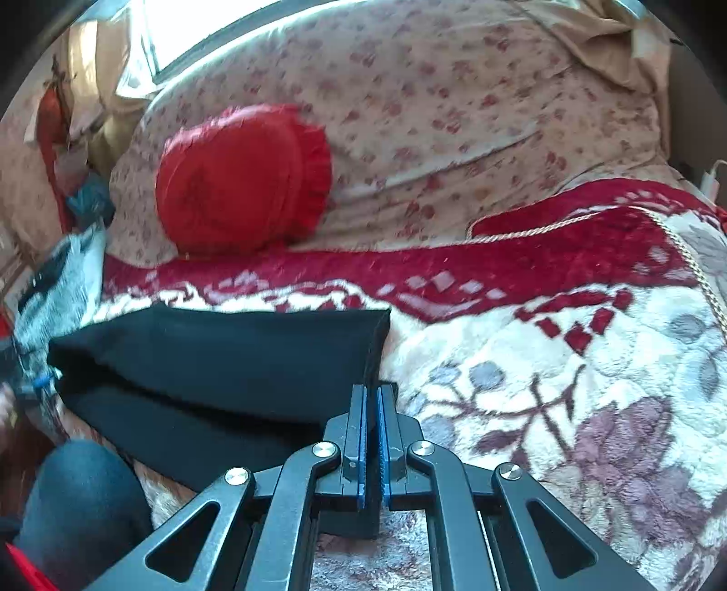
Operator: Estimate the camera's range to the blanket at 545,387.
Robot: 0.173 m.
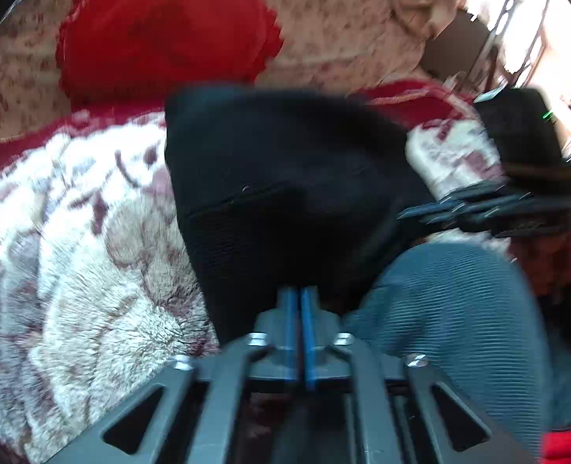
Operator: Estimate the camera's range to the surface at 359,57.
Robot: 0.541 m.
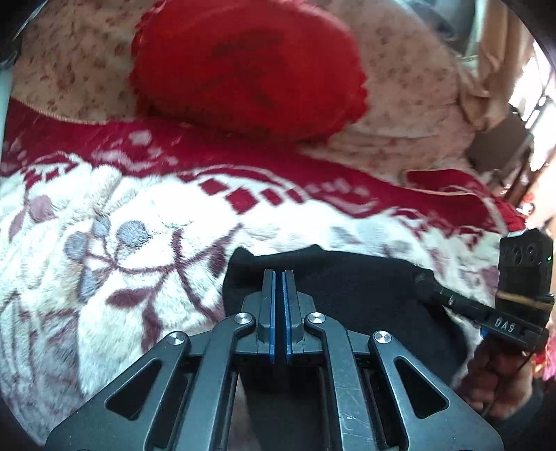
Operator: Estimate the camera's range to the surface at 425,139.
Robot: 0.494 m.
